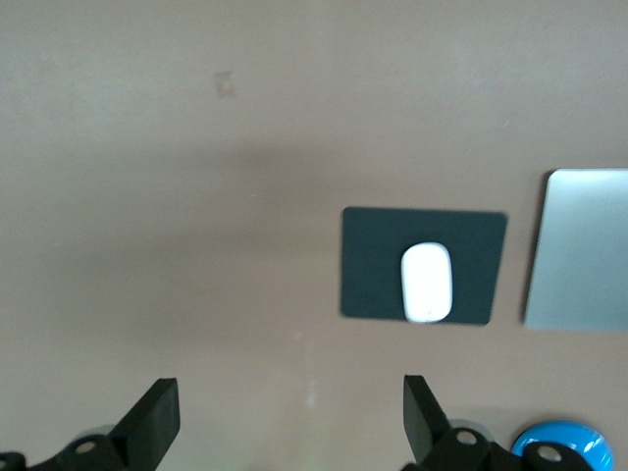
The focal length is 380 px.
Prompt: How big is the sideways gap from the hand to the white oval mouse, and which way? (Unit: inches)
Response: Looks like 6.0 inches to the right.

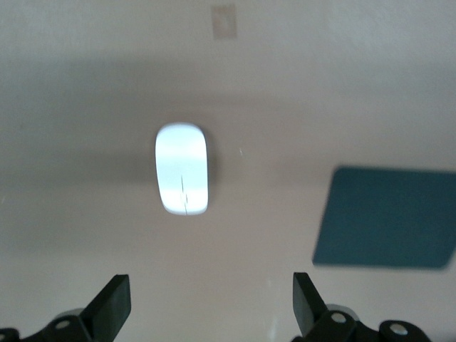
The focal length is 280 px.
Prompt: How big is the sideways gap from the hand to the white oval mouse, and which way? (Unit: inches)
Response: Looks like 1.8 inches to the left.

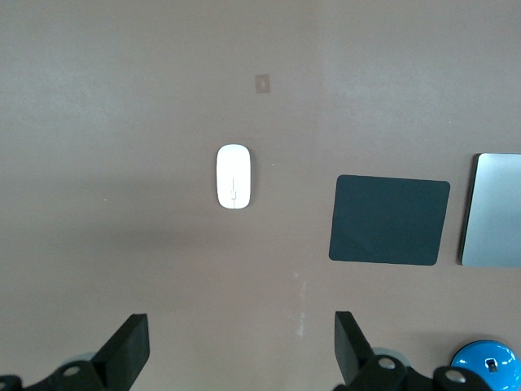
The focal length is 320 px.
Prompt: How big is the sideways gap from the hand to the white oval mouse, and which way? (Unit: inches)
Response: Looks like 1.6 inches to the left.

